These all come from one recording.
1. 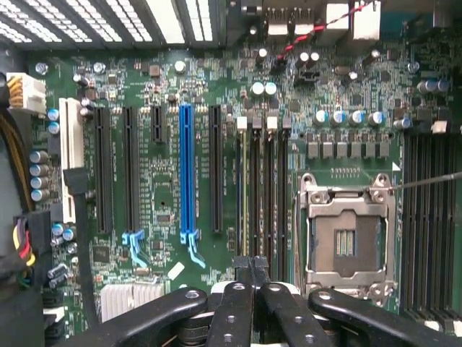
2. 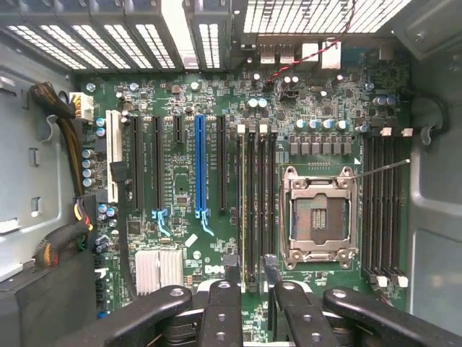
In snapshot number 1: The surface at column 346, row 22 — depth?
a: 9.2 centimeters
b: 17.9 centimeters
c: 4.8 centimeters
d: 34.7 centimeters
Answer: b
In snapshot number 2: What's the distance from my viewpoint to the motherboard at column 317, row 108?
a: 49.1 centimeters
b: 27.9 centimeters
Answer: b
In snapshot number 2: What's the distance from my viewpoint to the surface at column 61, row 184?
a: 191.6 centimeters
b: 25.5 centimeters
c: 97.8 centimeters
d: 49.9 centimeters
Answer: b
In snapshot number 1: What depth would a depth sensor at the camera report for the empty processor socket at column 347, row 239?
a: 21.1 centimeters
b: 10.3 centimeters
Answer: a
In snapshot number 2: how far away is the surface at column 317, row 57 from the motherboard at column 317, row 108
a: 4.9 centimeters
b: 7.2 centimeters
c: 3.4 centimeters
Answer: a
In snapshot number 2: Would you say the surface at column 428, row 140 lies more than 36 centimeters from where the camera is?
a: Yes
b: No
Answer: b
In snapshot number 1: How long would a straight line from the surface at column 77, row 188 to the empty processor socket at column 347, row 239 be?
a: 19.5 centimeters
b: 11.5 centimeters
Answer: a
